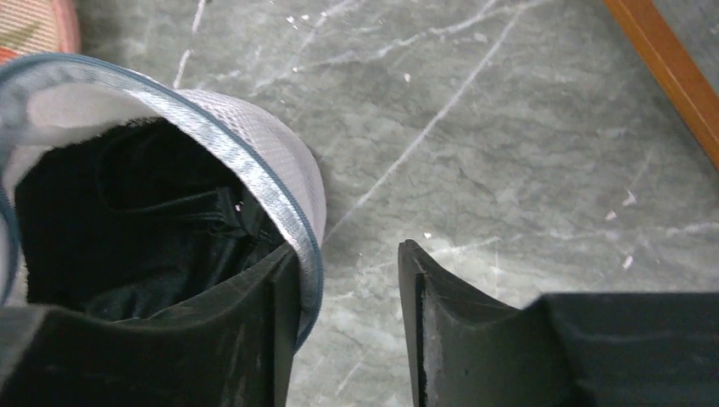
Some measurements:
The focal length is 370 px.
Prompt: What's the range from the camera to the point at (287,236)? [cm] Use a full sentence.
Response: In camera coordinates, the point at (287,236) has a depth of 12.9 centimetres.

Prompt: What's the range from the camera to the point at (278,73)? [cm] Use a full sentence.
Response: In camera coordinates, the point at (278,73) has a depth of 26.2 centimetres.

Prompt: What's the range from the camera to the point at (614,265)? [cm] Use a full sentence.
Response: In camera coordinates, the point at (614,265) has a depth of 23.7 centimetres.

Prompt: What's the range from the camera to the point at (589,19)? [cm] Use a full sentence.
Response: In camera coordinates, the point at (589,19) has a depth of 23.5 centimetres.

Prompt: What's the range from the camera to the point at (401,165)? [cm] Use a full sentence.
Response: In camera coordinates, the point at (401,165) has a depth of 25.2 centimetres.

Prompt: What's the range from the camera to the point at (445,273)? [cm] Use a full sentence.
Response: In camera coordinates, the point at (445,273) has a depth of 10.3 centimetres.

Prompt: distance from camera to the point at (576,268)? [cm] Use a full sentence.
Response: In camera coordinates, the point at (576,268) has a depth of 24.0 centimetres.

